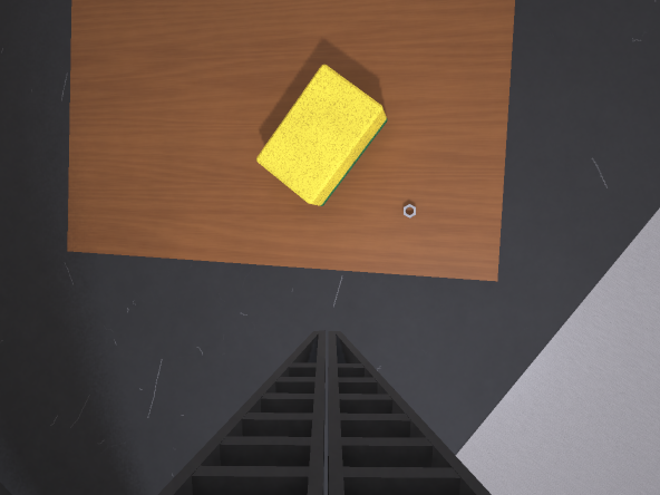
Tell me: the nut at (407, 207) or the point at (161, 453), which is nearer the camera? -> The nut at (407, 207)
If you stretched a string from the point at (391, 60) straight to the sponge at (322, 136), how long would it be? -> Approx. 8.9 cm
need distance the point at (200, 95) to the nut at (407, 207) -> Approx. 21.2 cm
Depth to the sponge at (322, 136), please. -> Approx. 31.6 cm
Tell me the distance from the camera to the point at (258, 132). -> Approx. 36.7 cm
